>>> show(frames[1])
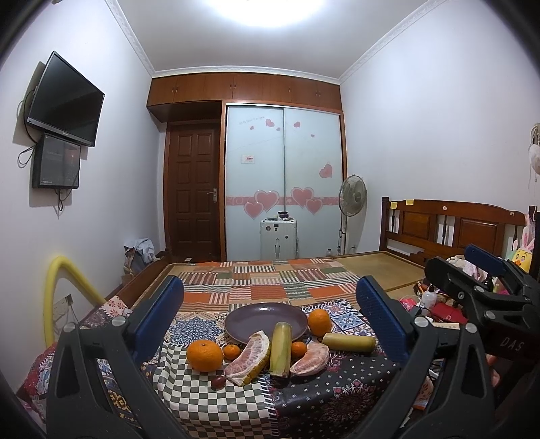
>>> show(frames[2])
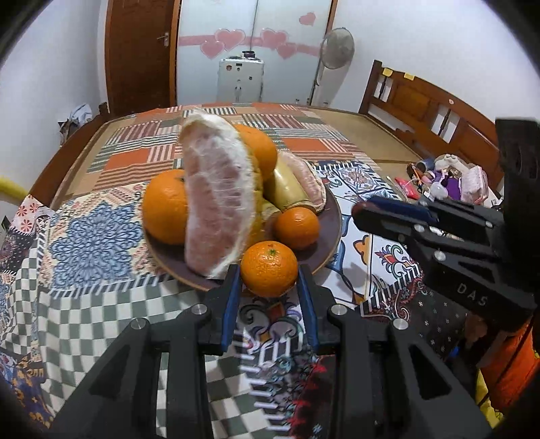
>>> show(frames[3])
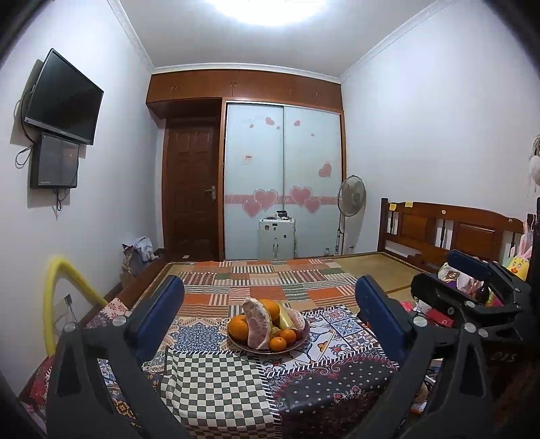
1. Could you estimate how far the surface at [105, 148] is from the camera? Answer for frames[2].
Around 0.63 m.
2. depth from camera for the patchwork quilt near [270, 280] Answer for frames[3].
Maybe 1.21 m.
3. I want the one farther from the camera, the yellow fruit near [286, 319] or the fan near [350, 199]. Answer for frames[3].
The fan.
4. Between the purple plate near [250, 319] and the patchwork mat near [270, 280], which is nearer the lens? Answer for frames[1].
The nearer one is the purple plate.
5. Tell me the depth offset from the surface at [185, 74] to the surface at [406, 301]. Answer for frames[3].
Estimated -1.14 m.
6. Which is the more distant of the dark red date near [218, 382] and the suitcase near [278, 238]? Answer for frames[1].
I think the suitcase.
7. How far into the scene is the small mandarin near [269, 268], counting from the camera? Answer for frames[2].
Around 0.10 m.
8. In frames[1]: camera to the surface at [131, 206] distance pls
It's 1.88 m away.
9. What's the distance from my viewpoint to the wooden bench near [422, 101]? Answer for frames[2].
0.90 m.
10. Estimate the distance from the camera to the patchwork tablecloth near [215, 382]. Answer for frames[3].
Looks like 0.28 m.
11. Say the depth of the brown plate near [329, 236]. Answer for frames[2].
Roughly 0.18 m.
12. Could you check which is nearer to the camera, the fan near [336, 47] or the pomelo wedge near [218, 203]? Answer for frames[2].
The pomelo wedge.
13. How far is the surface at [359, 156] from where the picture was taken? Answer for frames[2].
Depth: 0.80 m.
